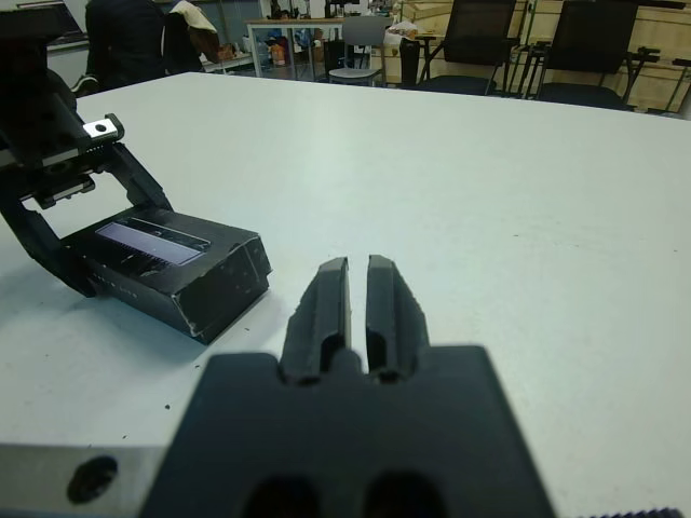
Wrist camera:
[request] Compute the depth of pixel <629, 50> in camera coordinates.
[reply] approximately 76.0 in
[request] Which is farther away in this picture, pixel <545, 287> or pixel <388, 160>?
[reply] pixel <388, 160>
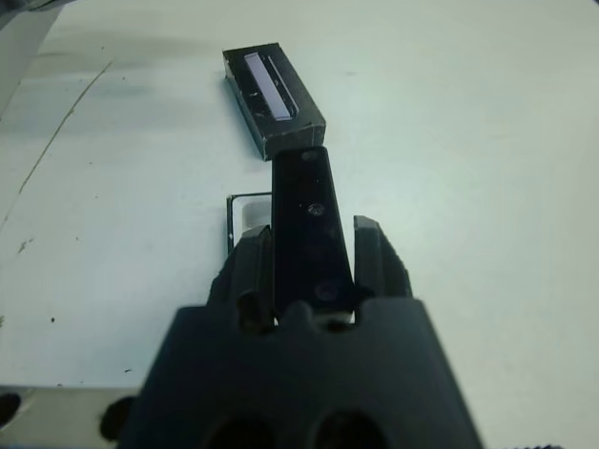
[request] Compute the depth of pixel <526, 275> in camera coordinates.
[reply] approximately 7.9 in
[request] Which is farther away in this picture, pixel <114, 93> or pixel <145, 338>?
[reply] pixel <114, 93>
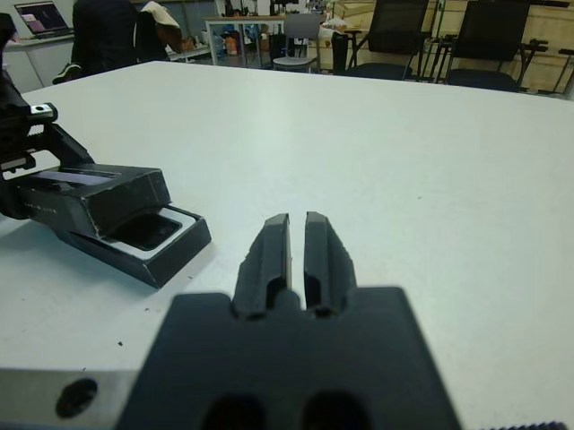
[request] Compute the depth of pixel <423, 189> in camera coordinates.
[reply] approximately 9.3 in
[request] Which is farther away in this picture, pixel <376, 261> or pixel <491, 79>?
[reply] pixel <491, 79>
